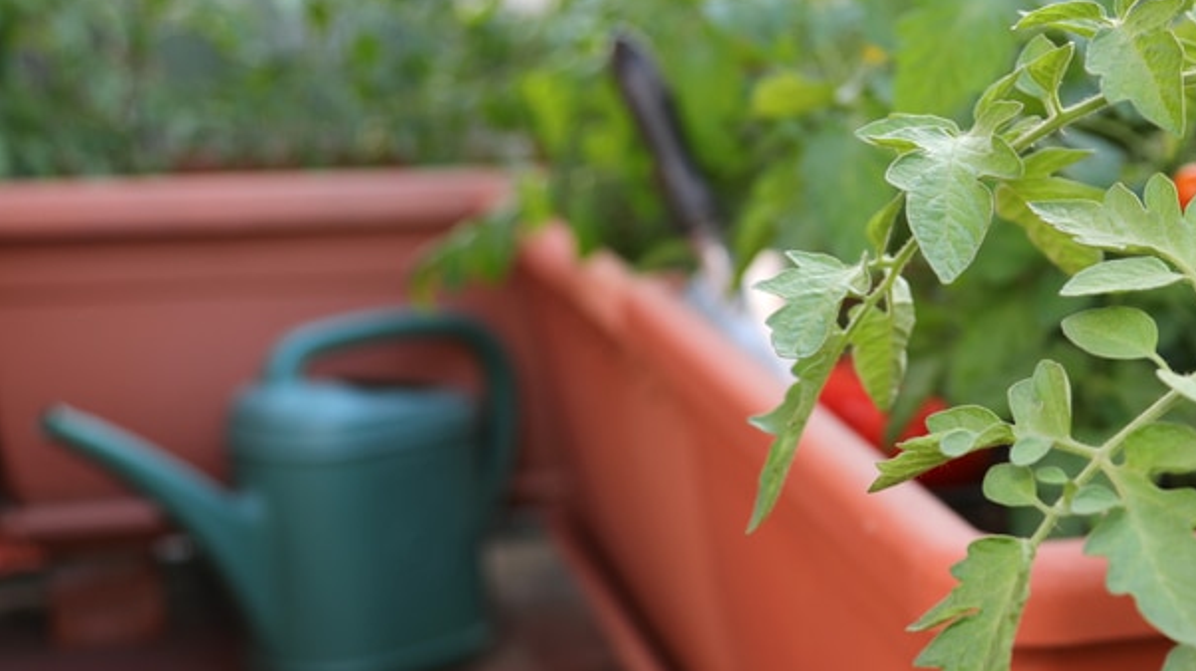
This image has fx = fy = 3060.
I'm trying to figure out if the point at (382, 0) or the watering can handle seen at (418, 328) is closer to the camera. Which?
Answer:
The watering can handle seen at (418, 328), it seems.
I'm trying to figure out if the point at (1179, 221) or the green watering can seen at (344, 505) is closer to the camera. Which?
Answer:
The point at (1179, 221), it seems.
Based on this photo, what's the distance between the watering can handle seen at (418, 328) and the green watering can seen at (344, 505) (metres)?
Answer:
Roughly 0.19m.
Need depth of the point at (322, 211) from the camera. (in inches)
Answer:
It's about 110in away.
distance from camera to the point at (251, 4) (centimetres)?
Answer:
Depth: 321cm.
